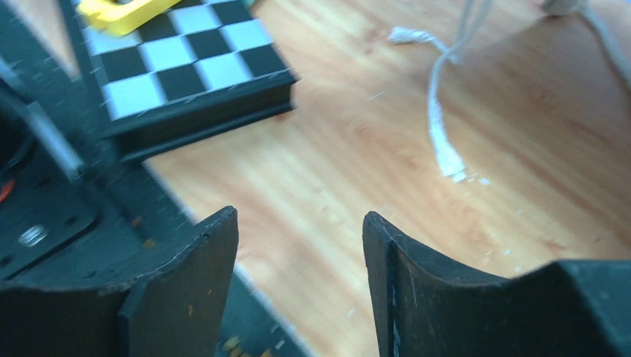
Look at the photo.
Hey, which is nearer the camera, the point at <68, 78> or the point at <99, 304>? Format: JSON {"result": "point at <99, 304>"}
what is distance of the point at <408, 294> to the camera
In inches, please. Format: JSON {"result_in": 3.0}
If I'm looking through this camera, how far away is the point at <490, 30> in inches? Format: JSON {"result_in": 16.4}
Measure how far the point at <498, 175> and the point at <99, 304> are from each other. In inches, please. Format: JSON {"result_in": 12.7}
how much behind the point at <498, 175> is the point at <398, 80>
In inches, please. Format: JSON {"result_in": 1.8}
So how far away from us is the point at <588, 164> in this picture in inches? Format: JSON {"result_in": 12.6}
